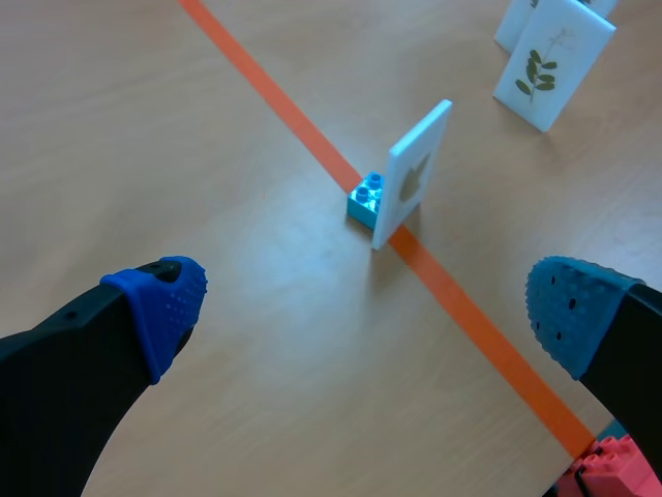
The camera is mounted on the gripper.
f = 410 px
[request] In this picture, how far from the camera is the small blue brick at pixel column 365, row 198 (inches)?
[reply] 11.3 in
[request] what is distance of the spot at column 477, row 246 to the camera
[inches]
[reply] 11.8 in
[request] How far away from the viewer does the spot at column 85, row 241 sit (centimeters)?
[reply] 27.8 cm
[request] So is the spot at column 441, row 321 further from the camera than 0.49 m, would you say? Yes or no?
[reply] no
